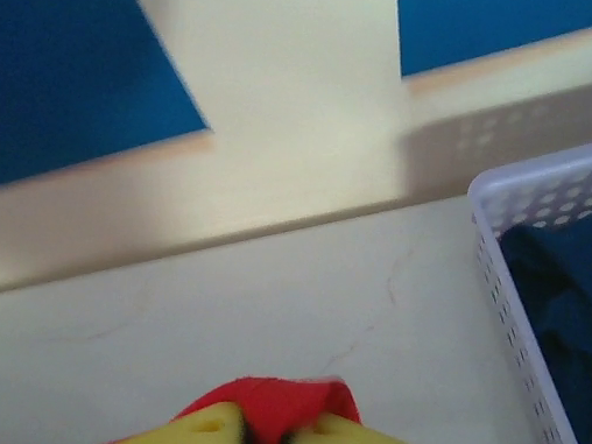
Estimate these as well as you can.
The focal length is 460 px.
### Assuming grippers parked at each side edge of the image and the closer one picks things up, will the right gripper pick up the cloth near (571, 270)?
yes

### Pulling the cloth near (571, 270) toward the side edge of the photo it's farthest from: right or left?
left

### When the white basket near (550, 191) is dragged toward the photo's centre, which side of it leads, right or left?
left

